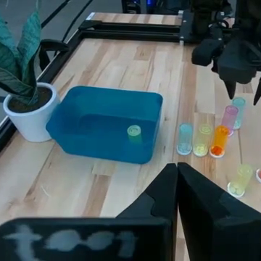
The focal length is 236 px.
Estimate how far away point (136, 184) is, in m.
0.388
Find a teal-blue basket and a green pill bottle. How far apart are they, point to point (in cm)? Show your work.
Teal-blue basket: pixel (106, 120), depth ≈ 48.6 cm
Green pill bottle: pixel (135, 132), depth ≈ 38.2 cm
Gap across the image ≈ 7.4 cm
Depth gap = 48.6 − 38.2 = 10.4 cm
Distance = √(gap across the image² + depth gap²) = √(7.4² + 10.4²) = 12.8 cm
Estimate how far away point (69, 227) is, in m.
0.035
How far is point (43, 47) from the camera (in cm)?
63.3
